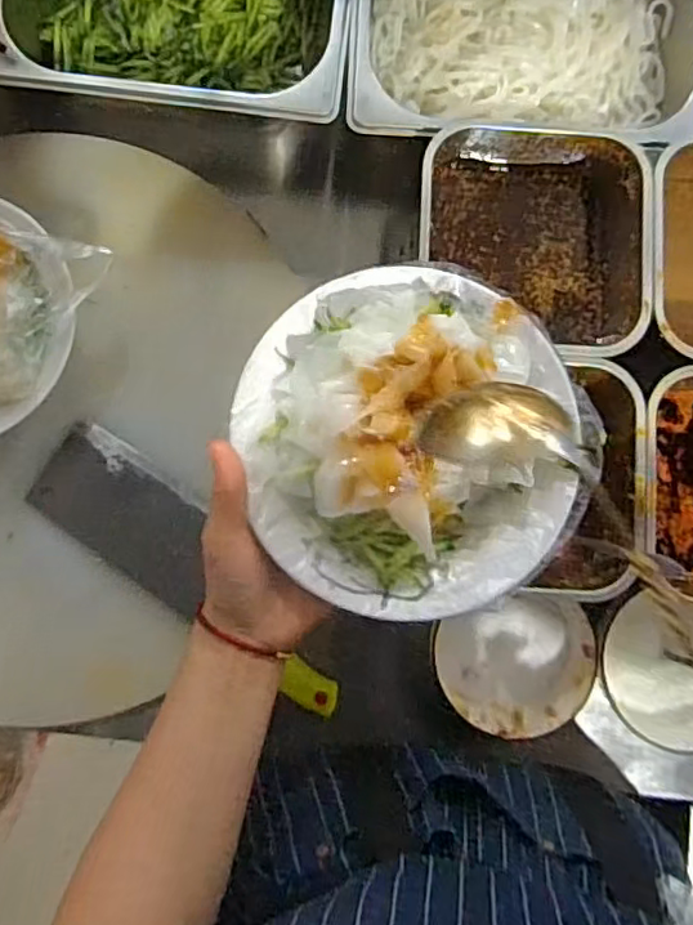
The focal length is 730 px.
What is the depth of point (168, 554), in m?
0.549
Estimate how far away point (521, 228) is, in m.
0.489
